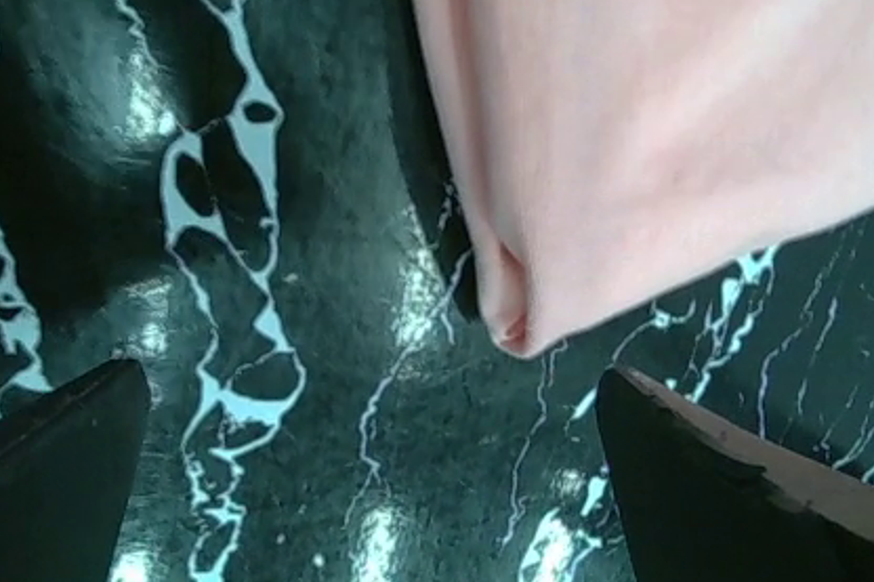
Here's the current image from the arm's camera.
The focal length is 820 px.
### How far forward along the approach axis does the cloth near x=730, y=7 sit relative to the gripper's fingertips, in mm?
~81 mm

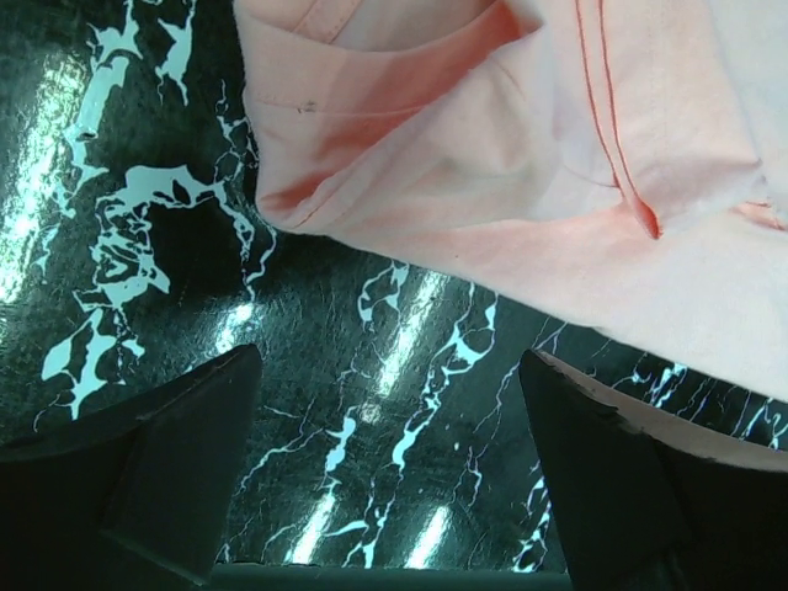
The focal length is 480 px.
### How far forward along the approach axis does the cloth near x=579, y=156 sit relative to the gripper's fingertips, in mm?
~94 mm

